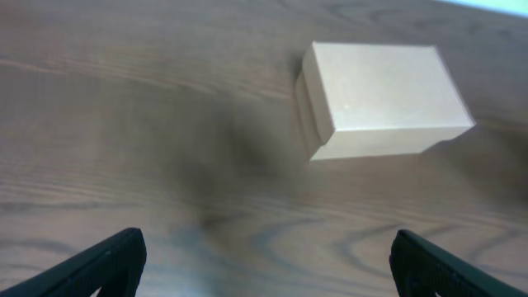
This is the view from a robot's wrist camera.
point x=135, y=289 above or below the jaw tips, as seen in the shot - Below
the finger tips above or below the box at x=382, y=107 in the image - Below
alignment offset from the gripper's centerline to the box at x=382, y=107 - Right by 141 mm; down by 25 mm
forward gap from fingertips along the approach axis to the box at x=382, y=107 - 242 mm
